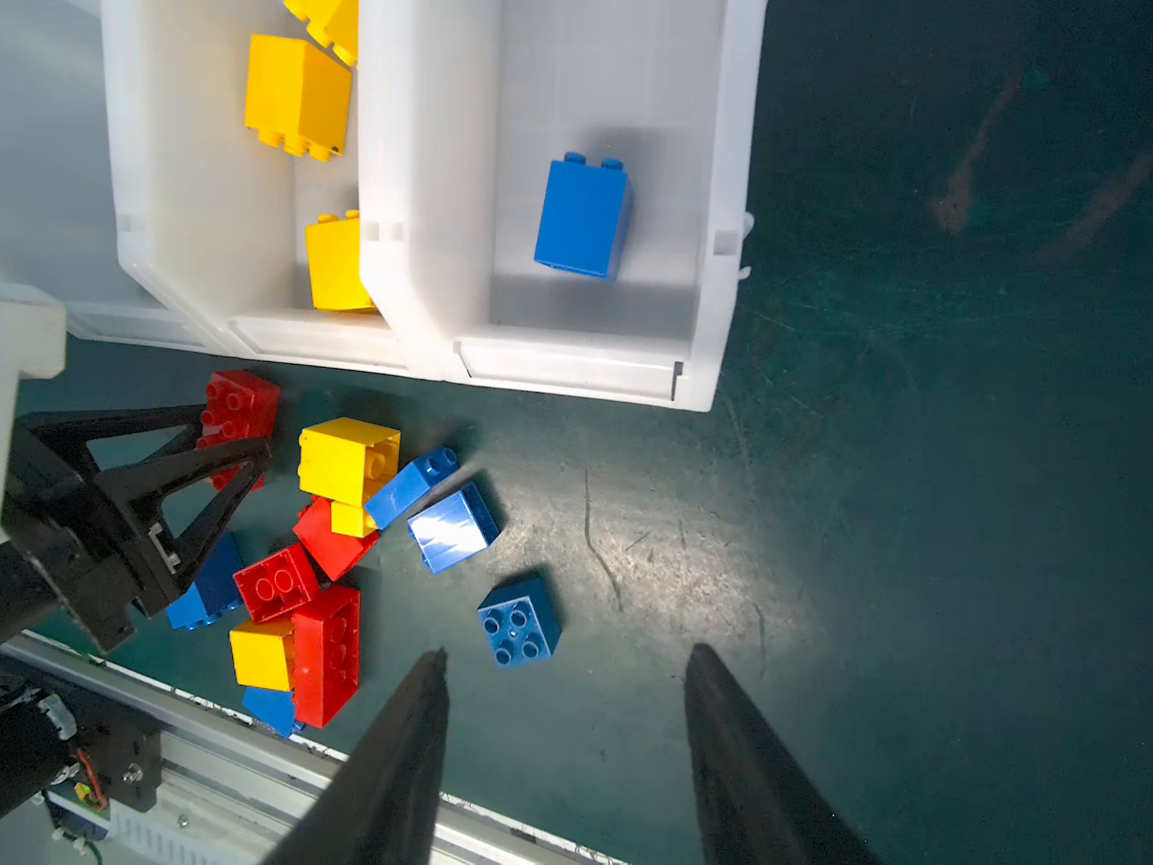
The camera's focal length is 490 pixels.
**Question:** If this photo were rotated 90 degrees clockwise, would the blue lego at [588, 196] be above or below the yellow lego at [300, 82]? Format: JSON
**Answer:** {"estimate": "below"}

**Question:** Suppose the yellow lego at [300, 82] is to be moved into the blue lego at [588, 196]'s column of the photo. Is the needed shift toward the left? Format: JSON
**Answer:** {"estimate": "no"}

**Question:** If rows were numbered upward starting from the bottom edge, which of the blue lego at [588, 196] or the small blue plastic brick at [430, 470] would be in a lower-numbered row? Format: JSON
**Answer:** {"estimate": "the small blue plastic brick"}

